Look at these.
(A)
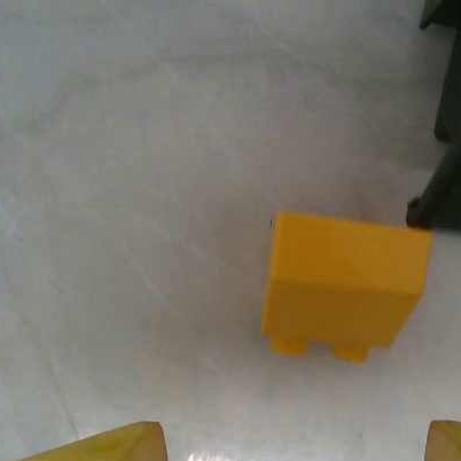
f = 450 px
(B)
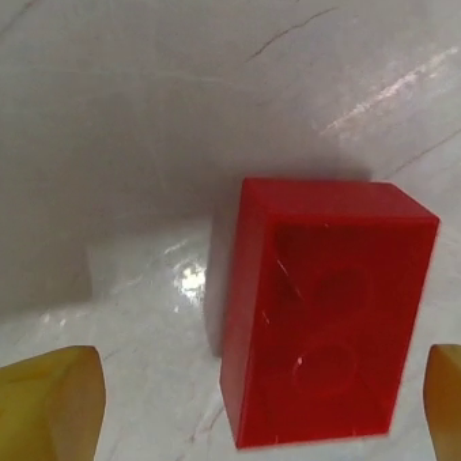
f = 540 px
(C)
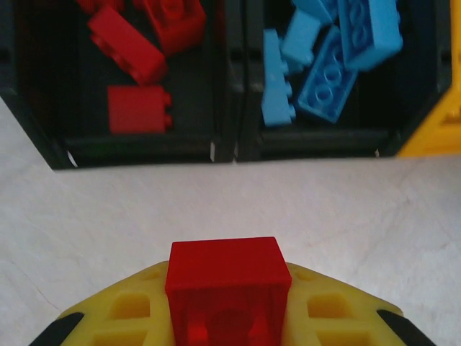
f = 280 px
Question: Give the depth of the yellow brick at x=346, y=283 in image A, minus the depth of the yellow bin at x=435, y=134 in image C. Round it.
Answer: -4 inches

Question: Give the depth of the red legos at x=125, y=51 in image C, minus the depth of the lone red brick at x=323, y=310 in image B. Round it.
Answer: 4 inches

